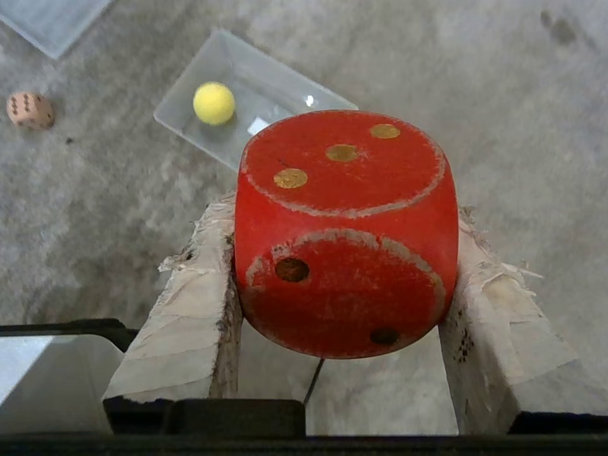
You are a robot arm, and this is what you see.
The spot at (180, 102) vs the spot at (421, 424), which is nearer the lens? spot at (421, 424)
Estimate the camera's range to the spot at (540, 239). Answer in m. 0.647
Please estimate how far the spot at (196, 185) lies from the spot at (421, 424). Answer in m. 0.521
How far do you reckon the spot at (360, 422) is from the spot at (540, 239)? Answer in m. 0.404
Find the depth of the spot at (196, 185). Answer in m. 0.687
